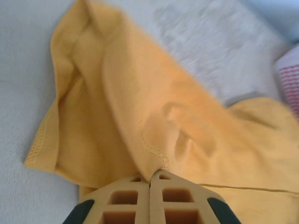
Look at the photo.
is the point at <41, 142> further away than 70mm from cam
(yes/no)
Yes
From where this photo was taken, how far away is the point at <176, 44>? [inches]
~10.5in
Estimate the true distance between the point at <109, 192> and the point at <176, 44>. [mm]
~242mm
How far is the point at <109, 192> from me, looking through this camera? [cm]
~6.9cm
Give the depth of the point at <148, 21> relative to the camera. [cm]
~24.0cm
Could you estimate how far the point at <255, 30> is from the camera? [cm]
~43.9cm
